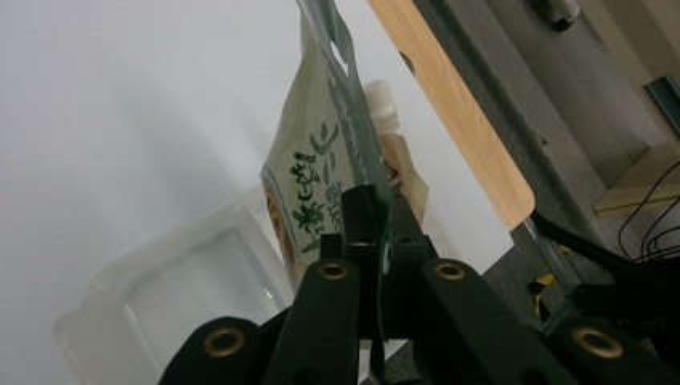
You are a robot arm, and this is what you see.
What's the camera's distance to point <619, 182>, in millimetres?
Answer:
1412
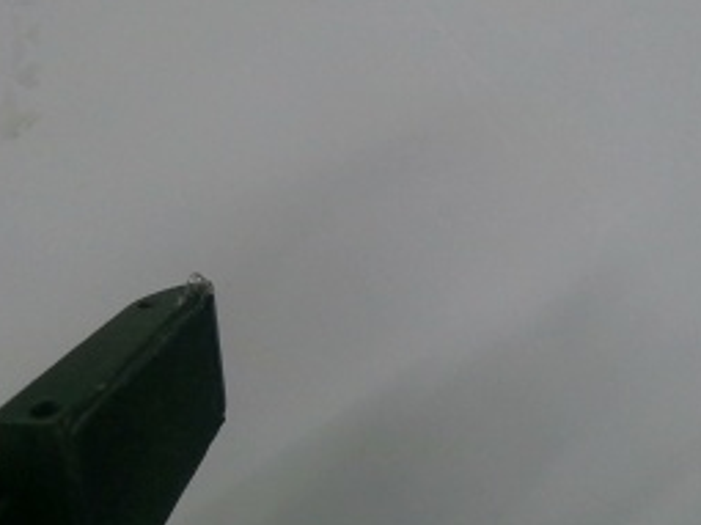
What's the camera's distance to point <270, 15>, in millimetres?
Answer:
217
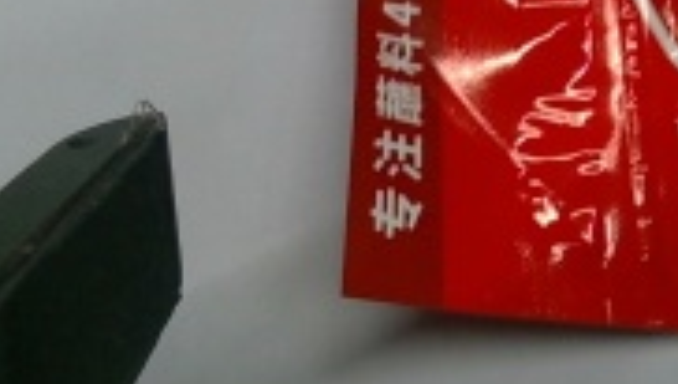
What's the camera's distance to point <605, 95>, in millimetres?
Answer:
126
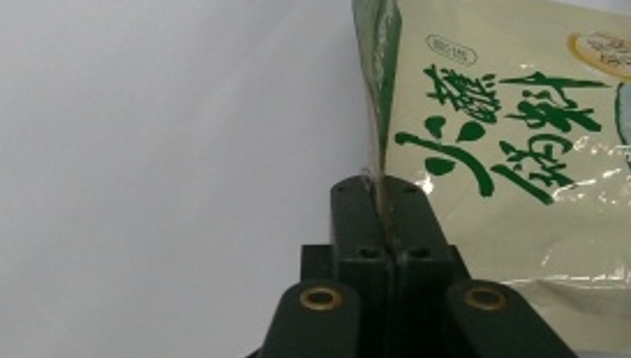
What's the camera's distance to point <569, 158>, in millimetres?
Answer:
134
